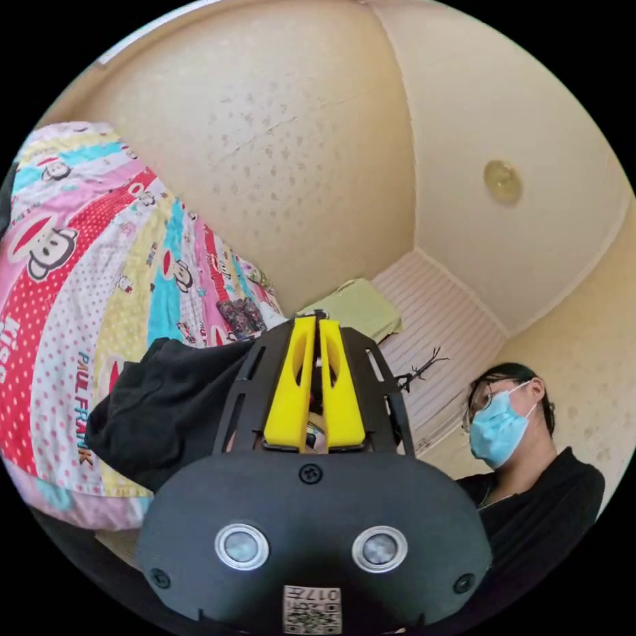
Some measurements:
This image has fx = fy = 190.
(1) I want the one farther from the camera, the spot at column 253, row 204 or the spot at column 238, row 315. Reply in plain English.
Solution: The spot at column 253, row 204, by depth.
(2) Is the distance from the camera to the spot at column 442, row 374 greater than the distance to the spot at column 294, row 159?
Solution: Yes.
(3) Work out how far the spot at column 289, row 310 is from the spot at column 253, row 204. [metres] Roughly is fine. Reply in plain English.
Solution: Looks like 1.3m.
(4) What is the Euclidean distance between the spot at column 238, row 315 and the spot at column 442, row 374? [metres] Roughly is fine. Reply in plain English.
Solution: Around 2.3m.
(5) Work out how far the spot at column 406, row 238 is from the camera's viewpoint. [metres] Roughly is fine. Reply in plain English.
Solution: Close to 2.4m.
